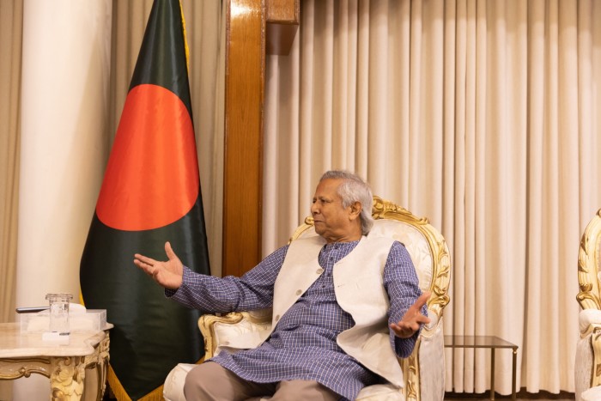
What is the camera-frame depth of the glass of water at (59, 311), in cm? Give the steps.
Edge pixels: (61, 293), (60, 334)
True span across the view ≈ 15.5 cm
Apparent span = sqrt((61 - 60)^2 + (334 - 293)^2) = 41 px
Focal length ≈ 670 px
Depth = focal length * true span / apparent span = 670 * 15.5 / 41 = 253.3 cm
